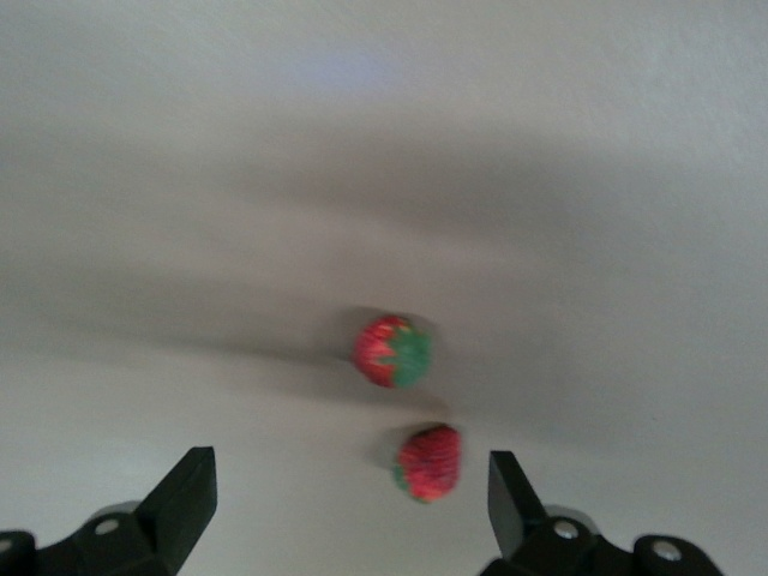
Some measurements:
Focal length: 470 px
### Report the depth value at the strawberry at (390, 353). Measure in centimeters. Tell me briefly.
Somewhere near 19 centimeters.

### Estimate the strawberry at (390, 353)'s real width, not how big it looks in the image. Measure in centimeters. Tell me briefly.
3 centimeters, roughly.

